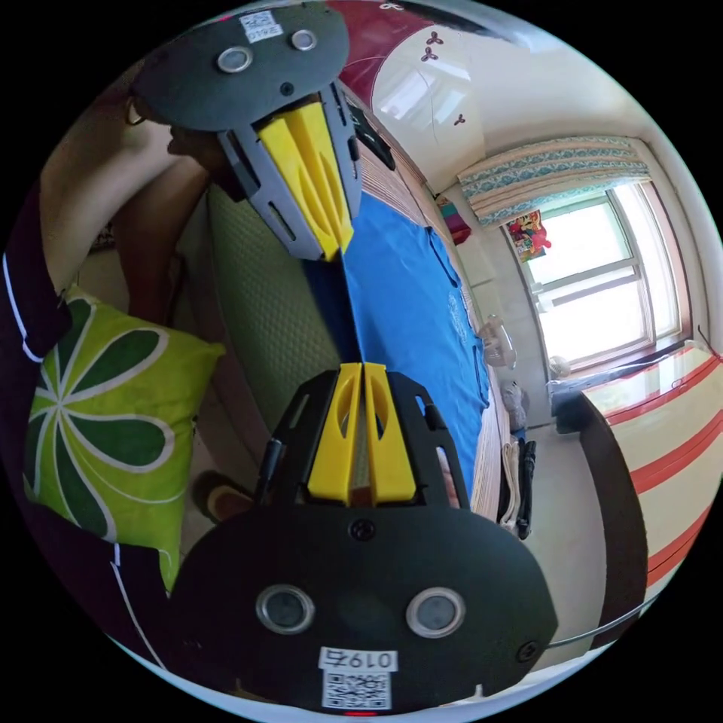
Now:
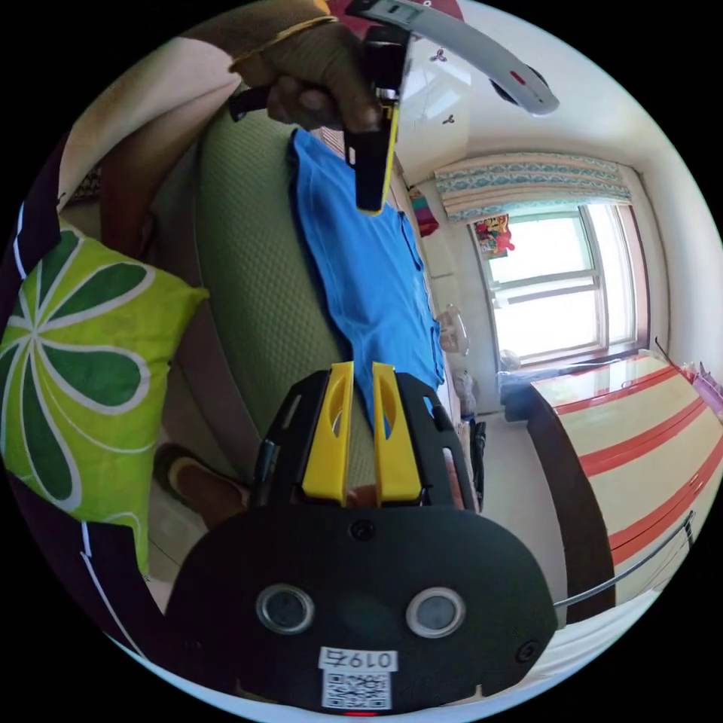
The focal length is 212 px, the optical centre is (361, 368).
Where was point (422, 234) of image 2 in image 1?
[455, 242]
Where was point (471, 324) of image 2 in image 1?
[516, 332]
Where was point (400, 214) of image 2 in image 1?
[427, 229]
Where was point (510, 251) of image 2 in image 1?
[547, 248]
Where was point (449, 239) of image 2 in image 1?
[484, 244]
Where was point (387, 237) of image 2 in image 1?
[413, 261]
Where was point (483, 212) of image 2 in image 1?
[514, 211]
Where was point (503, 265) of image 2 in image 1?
[542, 265]
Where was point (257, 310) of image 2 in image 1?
[273, 366]
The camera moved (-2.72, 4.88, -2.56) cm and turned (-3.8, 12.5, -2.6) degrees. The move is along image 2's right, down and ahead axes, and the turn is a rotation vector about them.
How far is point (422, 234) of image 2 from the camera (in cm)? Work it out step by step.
In image 1: (455, 242)
Lens distortion: too large to triangulate
Depth by eye: about 207.0 cm
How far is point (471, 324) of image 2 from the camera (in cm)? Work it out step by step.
In image 1: (516, 332)
Lens distortion: too large to triangulate
Depth by eye: about 232.2 cm
